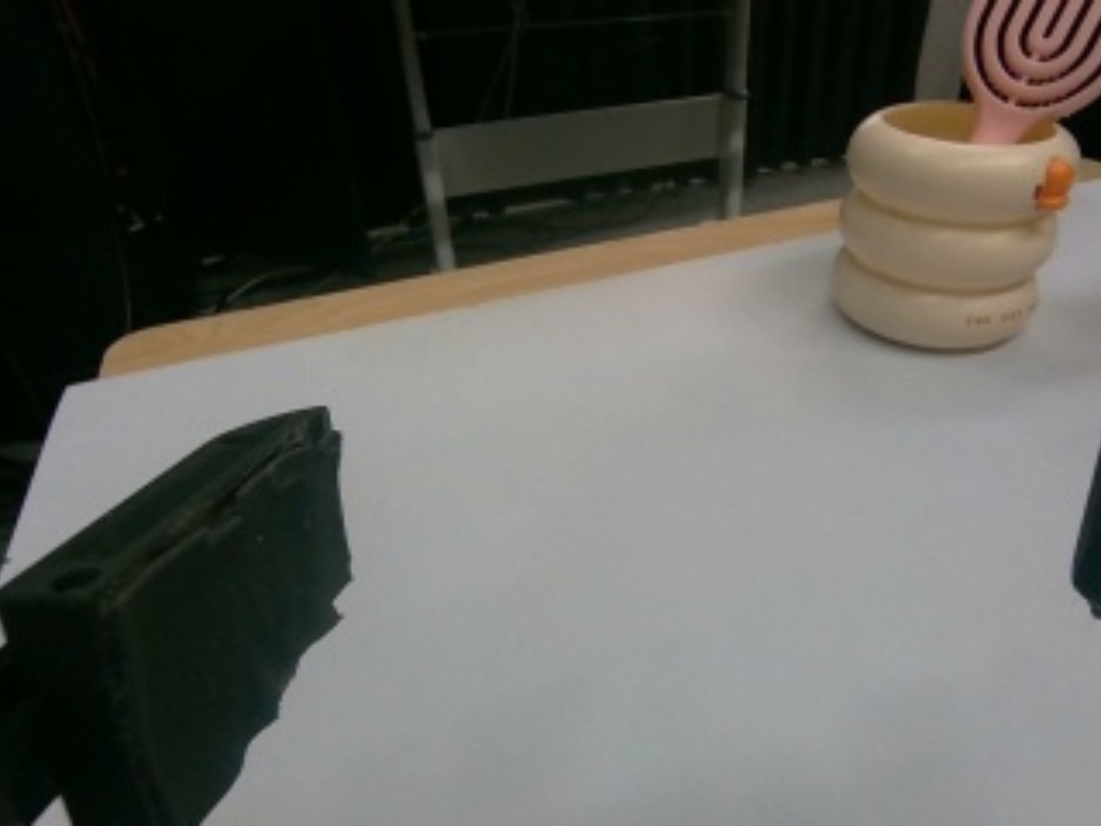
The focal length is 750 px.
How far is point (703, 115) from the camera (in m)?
1.873
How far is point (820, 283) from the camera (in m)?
0.432
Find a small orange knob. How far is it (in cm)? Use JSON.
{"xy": [1051, 194], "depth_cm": 31.6}
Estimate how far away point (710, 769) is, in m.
0.197
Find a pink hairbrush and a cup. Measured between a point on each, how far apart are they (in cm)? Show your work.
Pink hairbrush: pixel (1047, 46), depth ≈ 32.1 cm
Cup: pixel (951, 204), depth ≈ 32.3 cm
Offset across the image ≈ 8.0 cm
Depth offset = 32.3 - 32.1 = 0.2 cm
Distance = √(offset across the image² + depth offset²) = √(8.0² + 0.2²) = 8.0 cm
